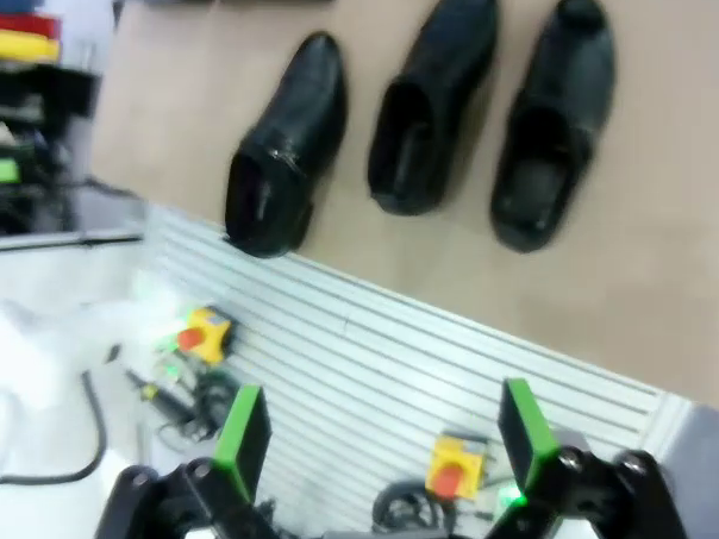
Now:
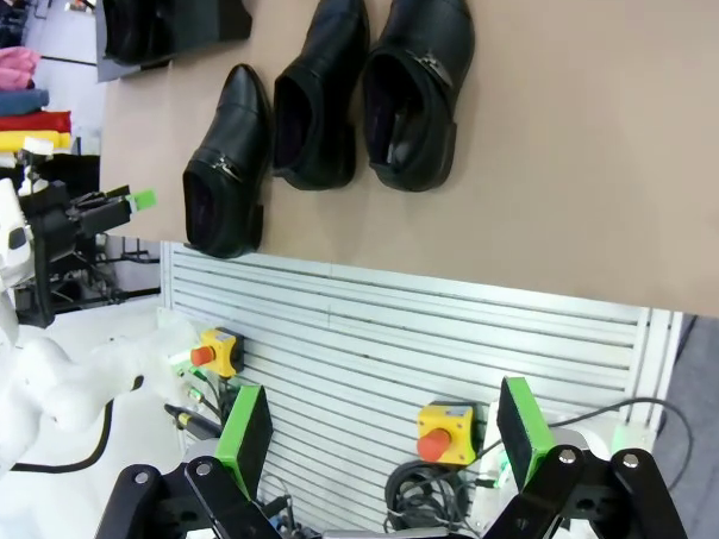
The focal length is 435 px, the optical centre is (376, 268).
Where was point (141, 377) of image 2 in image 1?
[116, 350]
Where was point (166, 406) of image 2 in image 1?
[128, 374]
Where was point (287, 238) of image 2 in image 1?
[336, 249]
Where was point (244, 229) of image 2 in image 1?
[290, 228]
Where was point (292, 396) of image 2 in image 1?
[282, 393]
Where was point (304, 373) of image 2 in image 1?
[301, 373]
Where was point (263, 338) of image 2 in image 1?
[261, 329]
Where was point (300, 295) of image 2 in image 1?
[315, 294]
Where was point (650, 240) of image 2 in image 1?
[712, 346]
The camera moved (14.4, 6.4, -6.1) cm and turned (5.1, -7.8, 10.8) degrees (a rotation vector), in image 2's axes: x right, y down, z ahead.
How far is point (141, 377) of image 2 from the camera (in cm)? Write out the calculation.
In image 1: (116, 350)
Lens distortion: too large to triangulate
Estimated depth ≈ 78.6 cm
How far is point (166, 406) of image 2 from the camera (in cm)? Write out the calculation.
In image 1: (128, 374)
Lens distortion: too large to triangulate
Estimated depth ≈ 103.6 cm
